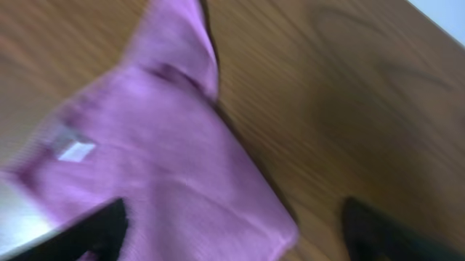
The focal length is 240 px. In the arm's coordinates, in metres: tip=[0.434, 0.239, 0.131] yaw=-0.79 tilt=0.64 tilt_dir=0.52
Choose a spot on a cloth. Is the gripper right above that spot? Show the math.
Cloth: pixel (168, 162)
Spot straight below the gripper: (203, 191)
Error right in the picture ≈ -0.033 m
Error up in the picture ≈ 0.027 m
Picture right, in the arm's axes = (cos(yaw), sin(yaw)) = (cos(-0.79), sin(-0.79)) = (0.704, -0.710)
Picture up, in the arm's axes = (-sin(yaw), cos(yaw)) = (0.710, 0.704)
Move = error right * picture right + error up * picture up = -0.033 * (0.704, -0.710) + 0.027 * (0.710, 0.704) = (-0.004, 0.042) m
New position = tip + move = (0.434, 0.239) + (-0.004, 0.042) = (0.430, 0.281) m
Length of the move = sqrt((-0.004)^2 + 0.042^2) = 0.042 m
Lined up (within 0.02 m)? 0.042 >= 0.02, so no
